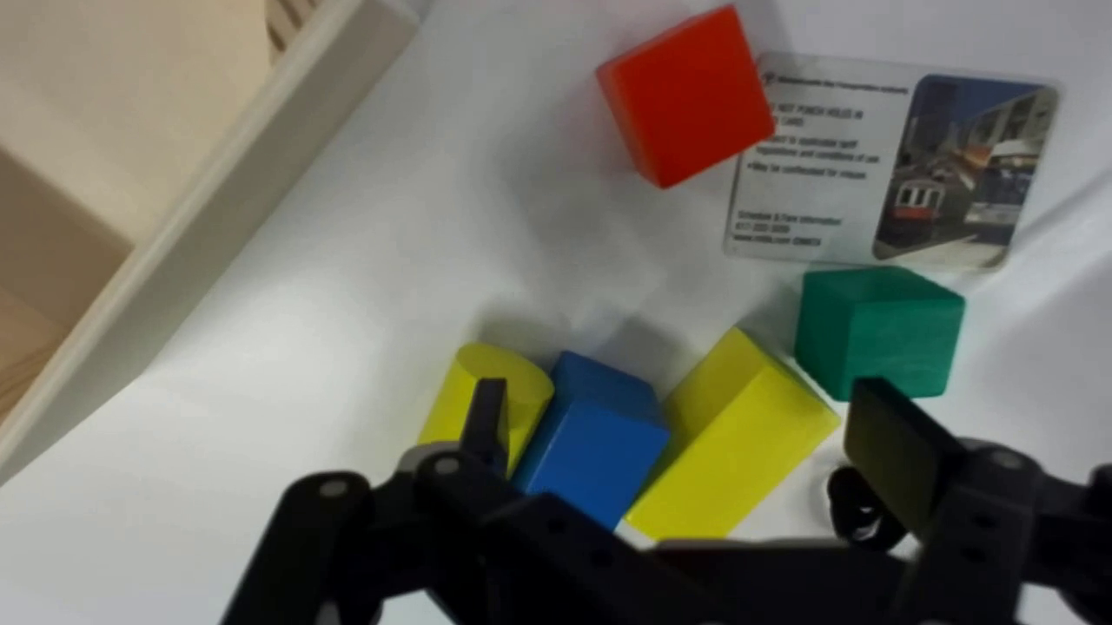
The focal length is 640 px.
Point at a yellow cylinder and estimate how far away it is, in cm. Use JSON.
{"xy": [447, 403], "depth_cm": 16.7}
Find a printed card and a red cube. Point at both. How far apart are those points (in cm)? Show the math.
Printed card: pixel (808, 165), depth ≈ 17.3 cm
Red cube: pixel (695, 104), depth ≈ 13.8 cm
Offset in the image plane ≈ 3.8 cm
Depth offset = 17.3 - 13.8 = 3.5 cm
Total distance = sqrt(offset in the image plane^2 + depth offset^2) = sqrt(3.8^2 + 3.5^2) = 5.2 cm
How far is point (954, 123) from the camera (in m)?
0.171
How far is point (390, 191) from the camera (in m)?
0.169
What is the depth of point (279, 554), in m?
0.091
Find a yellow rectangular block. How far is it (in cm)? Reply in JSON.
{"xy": [738, 443], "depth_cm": 16.9}
